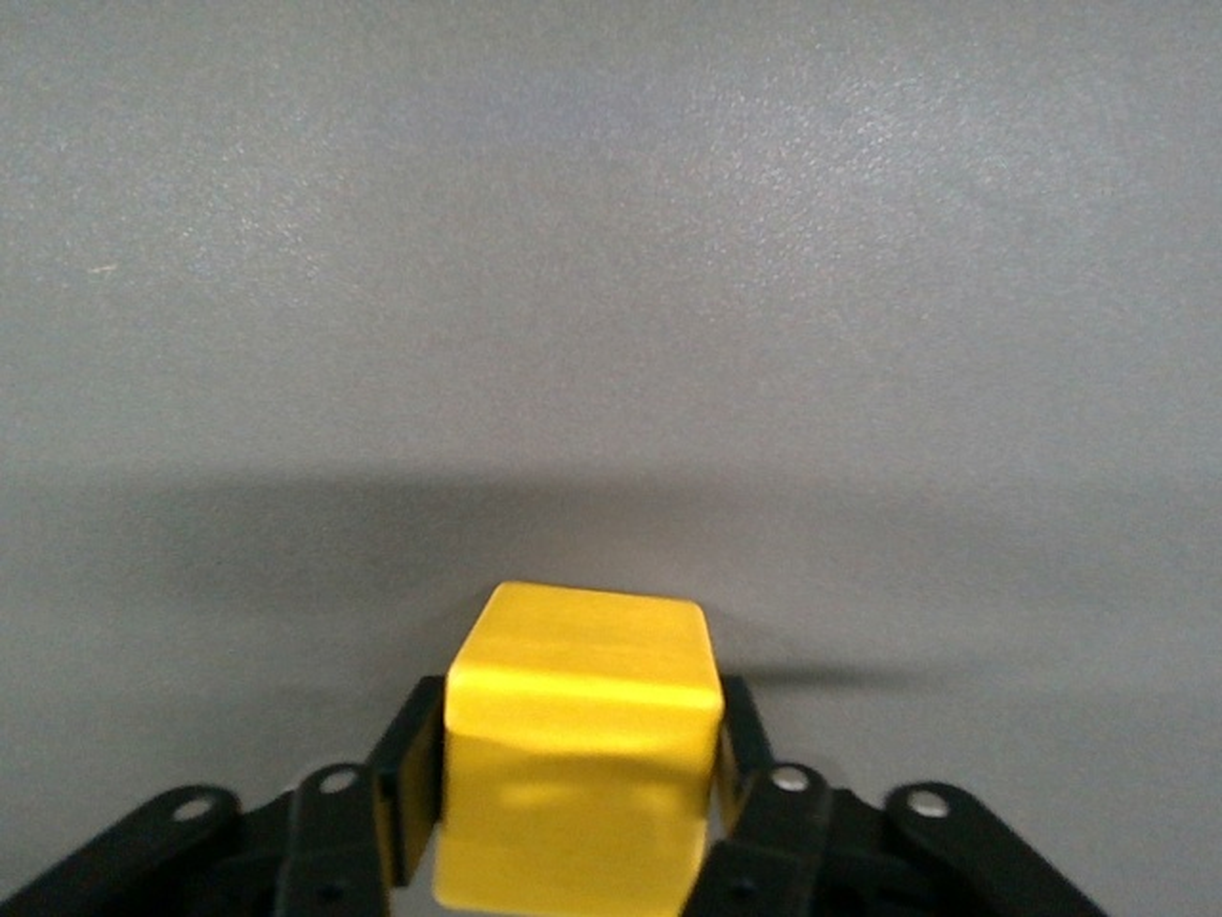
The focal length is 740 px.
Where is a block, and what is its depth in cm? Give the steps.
Position in the image: (583, 696)
Edges: (445, 741), (713, 766)
Size in the image = √((713 - 445)² + (766 - 741)²) = 269 px
Physical size ≈ 4.9 cm
Distance = focal length × physical size / size in the image = 740 × 4.9 / 269 = 13.5 cm
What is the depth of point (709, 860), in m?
0.089
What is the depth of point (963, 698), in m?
0.185
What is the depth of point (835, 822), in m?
0.109
